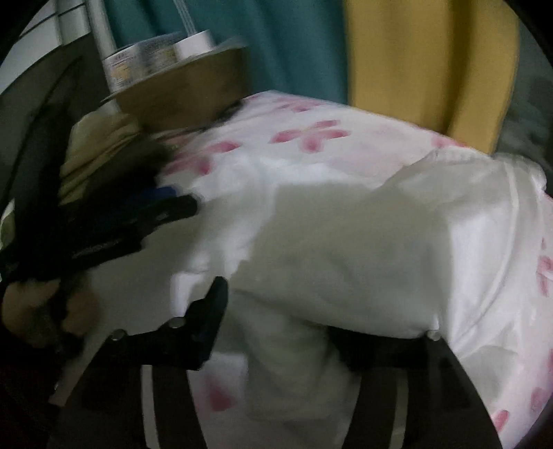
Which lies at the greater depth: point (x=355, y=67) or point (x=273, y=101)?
point (x=273, y=101)
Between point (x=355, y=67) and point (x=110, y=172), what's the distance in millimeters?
about 393 mm
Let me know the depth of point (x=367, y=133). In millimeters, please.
about 271 mm
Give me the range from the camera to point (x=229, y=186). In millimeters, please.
about 226 mm
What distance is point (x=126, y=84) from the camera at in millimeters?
about 304 mm
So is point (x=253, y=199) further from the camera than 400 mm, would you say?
no
